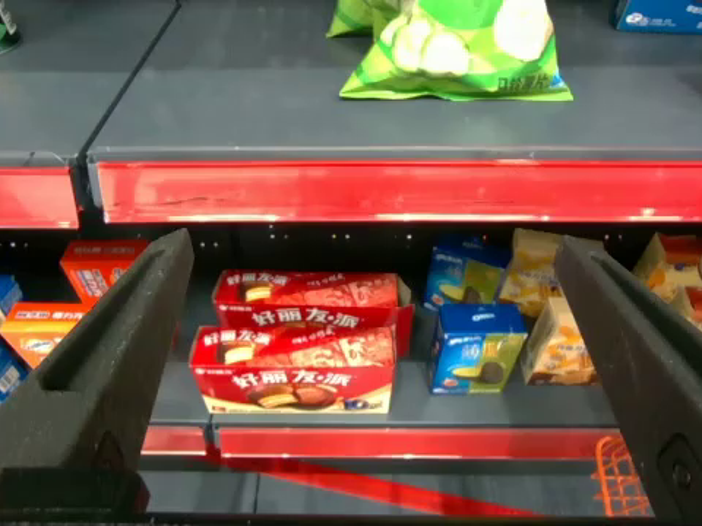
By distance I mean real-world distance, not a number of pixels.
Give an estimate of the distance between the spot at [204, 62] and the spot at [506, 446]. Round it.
Approximately 0.50 meters
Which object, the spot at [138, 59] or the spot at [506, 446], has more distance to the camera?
The spot at [506, 446]
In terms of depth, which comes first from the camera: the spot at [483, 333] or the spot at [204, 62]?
The spot at [204, 62]
